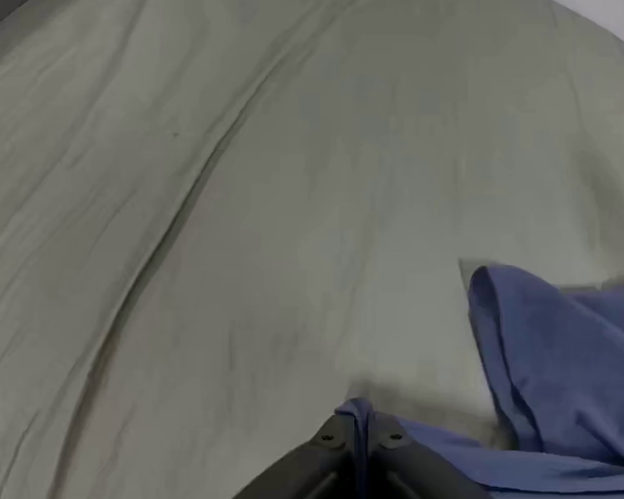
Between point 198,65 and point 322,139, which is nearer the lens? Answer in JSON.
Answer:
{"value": "point 322,139"}
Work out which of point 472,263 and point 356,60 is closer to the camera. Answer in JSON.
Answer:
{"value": "point 472,263"}
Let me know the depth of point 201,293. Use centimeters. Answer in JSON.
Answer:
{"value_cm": 16}
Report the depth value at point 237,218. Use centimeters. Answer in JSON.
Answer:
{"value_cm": 18}
